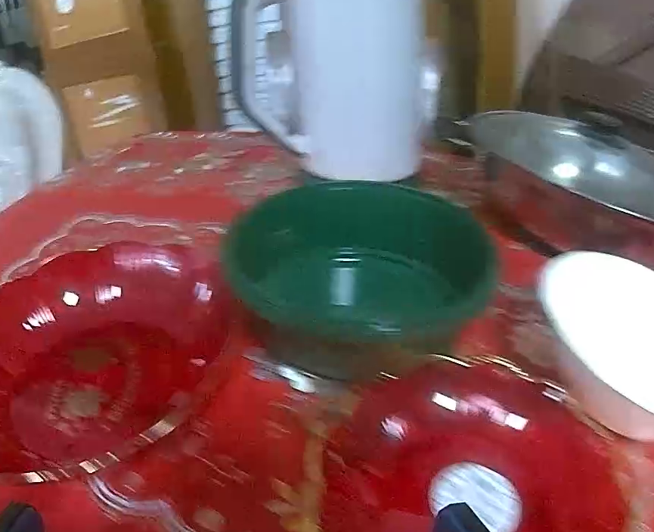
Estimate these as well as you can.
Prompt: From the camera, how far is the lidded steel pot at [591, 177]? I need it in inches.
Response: 18.3 inches

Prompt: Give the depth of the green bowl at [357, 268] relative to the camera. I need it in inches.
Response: 13.9 inches

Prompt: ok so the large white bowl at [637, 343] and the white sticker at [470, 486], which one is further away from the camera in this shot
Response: The large white bowl

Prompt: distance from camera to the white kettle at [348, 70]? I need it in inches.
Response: 16.1 inches

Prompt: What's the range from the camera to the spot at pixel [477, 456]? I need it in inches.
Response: 8.7 inches

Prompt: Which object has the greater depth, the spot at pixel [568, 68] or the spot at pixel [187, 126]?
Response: The spot at pixel [187, 126]

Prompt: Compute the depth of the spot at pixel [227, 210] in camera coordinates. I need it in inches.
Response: 18.1 inches

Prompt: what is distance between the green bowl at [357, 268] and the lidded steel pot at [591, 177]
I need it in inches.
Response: 12.7 inches

